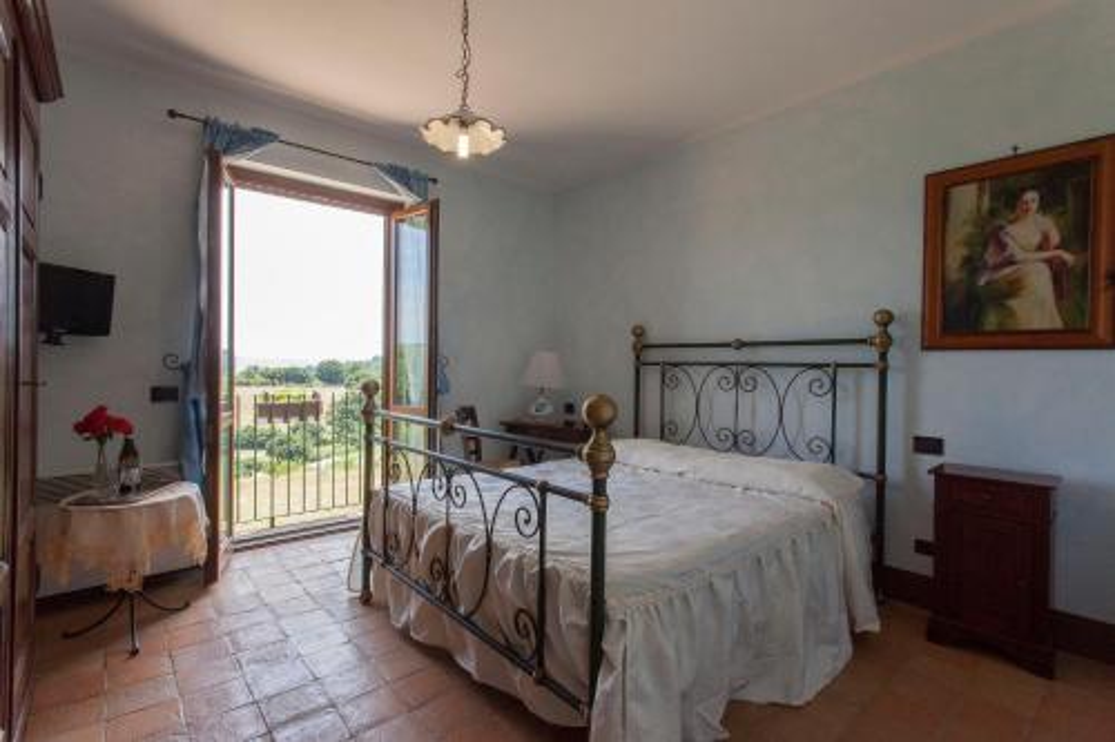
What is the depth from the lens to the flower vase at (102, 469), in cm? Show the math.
Edges: (101, 441), (101, 492)
Real size across the line of sight ≈ 22.8 cm
Apparent size = 492 - 441 = 51 px
Focal length ≈ 540 px
Depth = focal length · real size / apparent size = 540 · 22.8 / 51 = 241.4 cm
